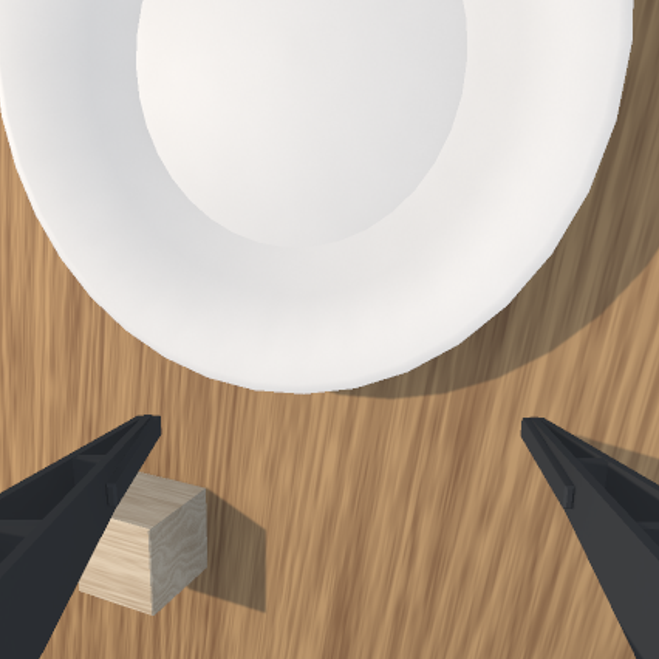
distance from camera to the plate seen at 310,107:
20.9 centimeters
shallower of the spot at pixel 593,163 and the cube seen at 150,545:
the spot at pixel 593,163
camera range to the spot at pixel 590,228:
18.7 centimeters
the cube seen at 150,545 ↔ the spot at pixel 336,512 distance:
6.4 centimeters
